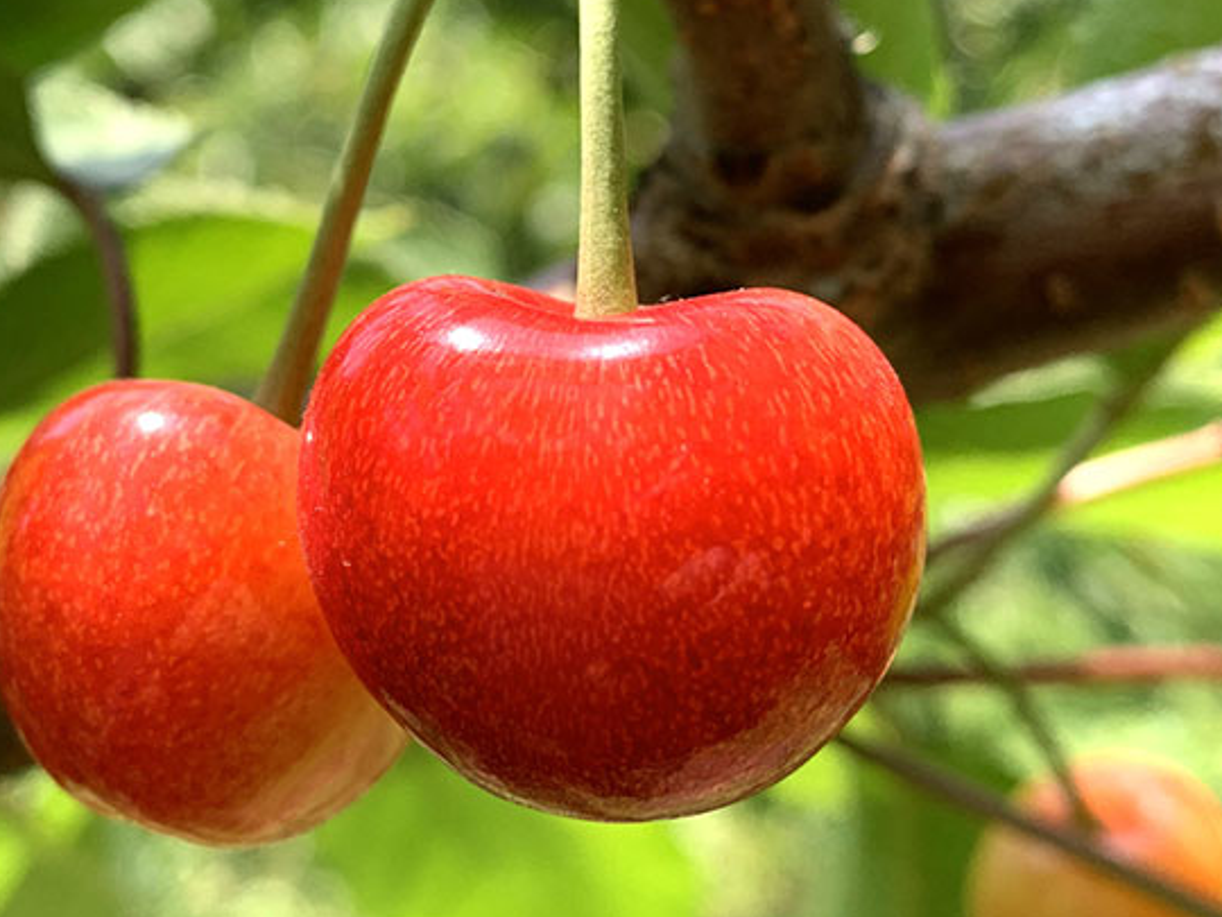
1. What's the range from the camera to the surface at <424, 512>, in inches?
3.7
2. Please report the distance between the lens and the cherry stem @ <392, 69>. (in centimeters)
10.8
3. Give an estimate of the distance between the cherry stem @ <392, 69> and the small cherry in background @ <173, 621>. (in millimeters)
26
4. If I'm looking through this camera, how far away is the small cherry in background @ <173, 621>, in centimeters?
10.5
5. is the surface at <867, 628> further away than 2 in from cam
Yep.
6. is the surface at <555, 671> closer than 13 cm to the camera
Yep.
